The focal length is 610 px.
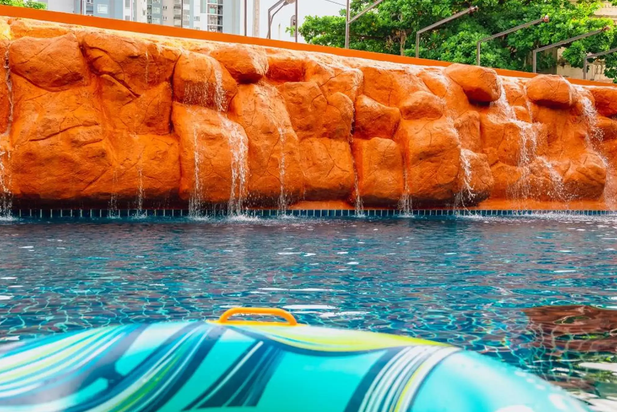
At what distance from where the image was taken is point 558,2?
22.9 m

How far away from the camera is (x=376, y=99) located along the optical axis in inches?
461

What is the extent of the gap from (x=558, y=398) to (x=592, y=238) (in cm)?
720

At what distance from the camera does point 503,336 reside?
3.12 meters

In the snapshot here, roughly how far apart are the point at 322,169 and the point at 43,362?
9283 millimetres

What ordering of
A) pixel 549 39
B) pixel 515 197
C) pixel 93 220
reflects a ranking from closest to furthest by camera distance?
pixel 93 220
pixel 515 197
pixel 549 39

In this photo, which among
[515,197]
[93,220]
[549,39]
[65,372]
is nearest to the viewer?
[65,372]

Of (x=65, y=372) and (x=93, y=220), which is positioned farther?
(x=93, y=220)

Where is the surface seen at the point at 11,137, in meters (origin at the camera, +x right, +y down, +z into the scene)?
(-4.24, -0.98, 8.82)

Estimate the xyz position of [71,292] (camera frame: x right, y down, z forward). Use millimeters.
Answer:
(-1538, 566, 3984)

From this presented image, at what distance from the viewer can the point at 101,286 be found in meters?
4.22

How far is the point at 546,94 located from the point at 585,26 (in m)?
10.3

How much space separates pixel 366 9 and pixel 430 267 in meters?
14.8

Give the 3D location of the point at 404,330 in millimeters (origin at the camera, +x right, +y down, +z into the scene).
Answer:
(509, 661, 3204)

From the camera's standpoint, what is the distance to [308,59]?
11.2 m

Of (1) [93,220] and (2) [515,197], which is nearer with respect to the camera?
(1) [93,220]

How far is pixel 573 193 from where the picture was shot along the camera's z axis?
13247mm

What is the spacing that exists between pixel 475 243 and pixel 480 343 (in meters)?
4.23

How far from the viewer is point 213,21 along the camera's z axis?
7871 centimetres

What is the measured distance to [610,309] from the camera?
375 centimetres

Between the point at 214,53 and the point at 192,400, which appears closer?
the point at 192,400

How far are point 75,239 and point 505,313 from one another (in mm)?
4811

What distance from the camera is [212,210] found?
398 inches
